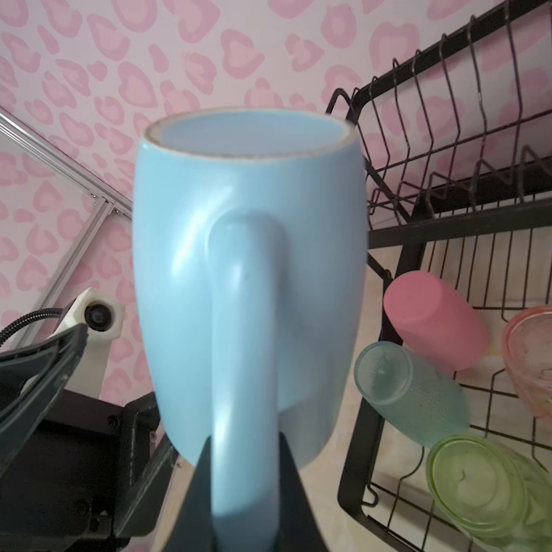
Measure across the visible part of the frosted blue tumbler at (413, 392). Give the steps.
True size ≈ 6.7 cm
Endpoints: (389, 422), (435, 366)
Size in the image = √((435 − 389)² + (422 − 366)²) = 72 px
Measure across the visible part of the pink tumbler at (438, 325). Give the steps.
True size ≈ 12.1 cm
Endpoints: (393, 280), (475, 362)
Size in the image = √((475 − 393)² + (362 − 280)²) = 116 px
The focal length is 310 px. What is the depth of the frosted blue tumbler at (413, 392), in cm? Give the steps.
Depth = focal length × true size ÷ size in the image = 310 × 6.7 ÷ 72 = 28.8 cm
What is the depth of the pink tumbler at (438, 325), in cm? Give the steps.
Depth = focal length × true size ÷ size in the image = 310 × 12.1 ÷ 116 = 32.3 cm
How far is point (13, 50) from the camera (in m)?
0.537
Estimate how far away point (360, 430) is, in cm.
37.1
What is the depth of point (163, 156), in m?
0.066
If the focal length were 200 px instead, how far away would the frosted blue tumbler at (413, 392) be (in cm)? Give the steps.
Depth = focal length × true size ÷ size in the image = 200 × 6.7 ÷ 72 = 18.6 cm
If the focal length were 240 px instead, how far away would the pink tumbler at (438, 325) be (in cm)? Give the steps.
Depth = focal length × true size ÷ size in the image = 240 × 12.1 ÷ 116 = 25.0 cm
